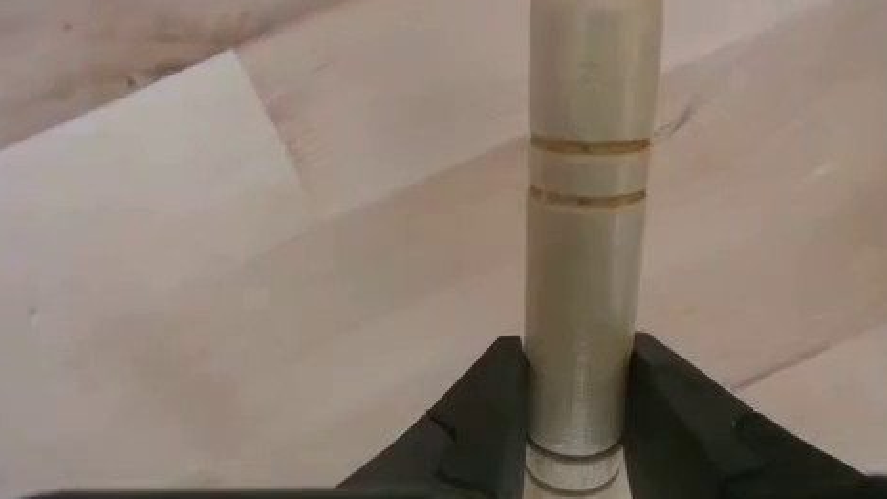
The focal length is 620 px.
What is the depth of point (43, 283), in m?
0.147
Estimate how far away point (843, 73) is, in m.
0.163
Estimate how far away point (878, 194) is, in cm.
17.2
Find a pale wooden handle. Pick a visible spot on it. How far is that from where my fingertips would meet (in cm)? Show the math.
Where the fingertips would meet: pixel (571, 362), depth ≈ 10.9 cm
Pale wooden handle: pixel (595, 21), depth ≈ 7.6 cm
Forward = object depth − fingertip depth = 7.6 − 10.9 = -3.3 cm
Right of the fingertips ≈ 0.0 cm
Down from the fingertips ≈ -4.7 cm
Total distance = √(forward² + right² + down²) = √((-3.3)² + 0.0² + (-4.7)²) = 5.7 cm
